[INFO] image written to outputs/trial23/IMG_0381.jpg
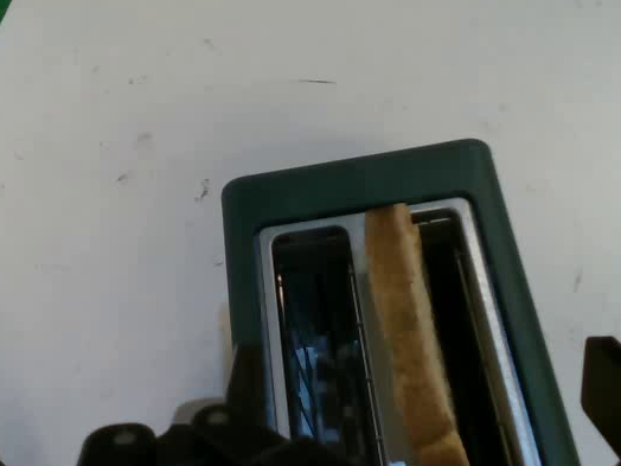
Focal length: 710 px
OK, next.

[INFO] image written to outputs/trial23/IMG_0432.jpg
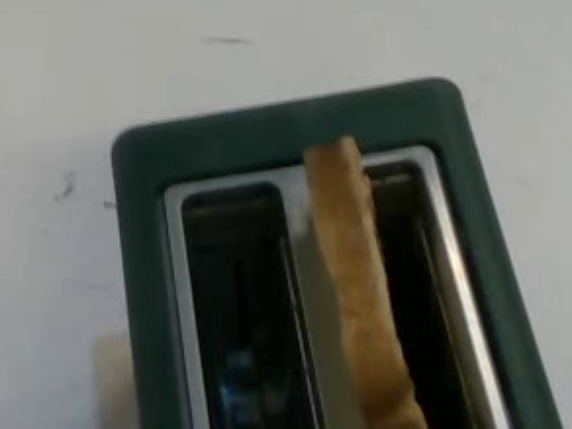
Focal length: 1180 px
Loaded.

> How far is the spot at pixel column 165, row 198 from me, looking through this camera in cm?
40.8 cm
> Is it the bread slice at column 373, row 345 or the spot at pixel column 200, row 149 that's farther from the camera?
the spot at pixel column 200, row 149
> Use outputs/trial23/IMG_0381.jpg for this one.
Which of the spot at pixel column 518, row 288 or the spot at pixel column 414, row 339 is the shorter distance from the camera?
the spot at pixel column 414, row 339
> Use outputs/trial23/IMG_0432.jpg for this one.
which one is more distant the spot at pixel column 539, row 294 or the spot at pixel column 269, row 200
the spot at pixel column 539, row 294
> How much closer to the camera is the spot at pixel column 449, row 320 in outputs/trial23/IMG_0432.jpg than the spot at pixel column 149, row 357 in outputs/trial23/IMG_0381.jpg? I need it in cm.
8.9 cm
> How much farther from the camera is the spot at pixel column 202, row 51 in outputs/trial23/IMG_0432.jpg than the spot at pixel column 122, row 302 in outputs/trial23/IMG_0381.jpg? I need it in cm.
17.0 cm
